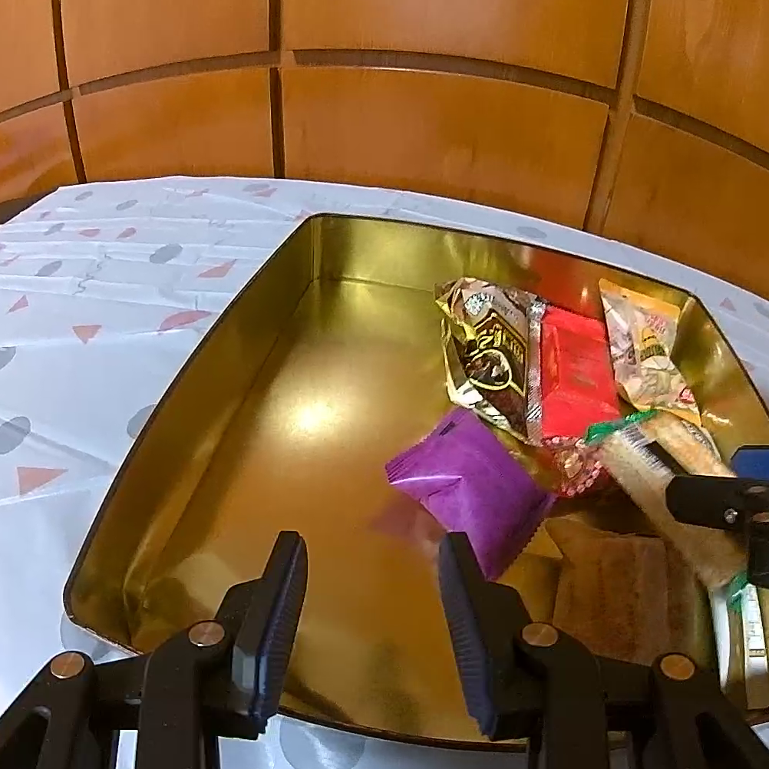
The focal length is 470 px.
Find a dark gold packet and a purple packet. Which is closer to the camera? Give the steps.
Dark gold packet: at (485, 350), depth ≈ 22.9 cm
Purple packet: at (463, 490), depth ≈ 17.1 cm
Depths: 17.1 < 22.9
Closer: purple packet
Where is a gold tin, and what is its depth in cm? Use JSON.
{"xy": [198, 420], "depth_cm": 19.8}
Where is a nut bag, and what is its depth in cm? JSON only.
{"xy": [642, 350], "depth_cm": 24.5}
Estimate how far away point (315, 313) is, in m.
0.30
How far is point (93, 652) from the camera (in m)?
0.15
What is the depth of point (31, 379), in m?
0.26
